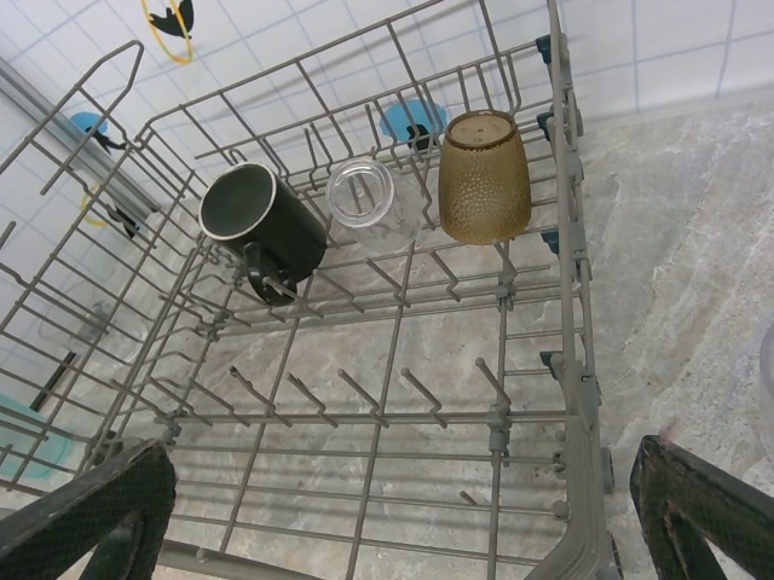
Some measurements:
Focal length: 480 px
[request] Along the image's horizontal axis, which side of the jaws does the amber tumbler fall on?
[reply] right
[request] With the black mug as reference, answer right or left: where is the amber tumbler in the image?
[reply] right
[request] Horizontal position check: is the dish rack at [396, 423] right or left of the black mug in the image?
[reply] right
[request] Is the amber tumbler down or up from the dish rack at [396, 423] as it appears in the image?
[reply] up
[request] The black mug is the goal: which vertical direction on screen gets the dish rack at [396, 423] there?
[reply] up
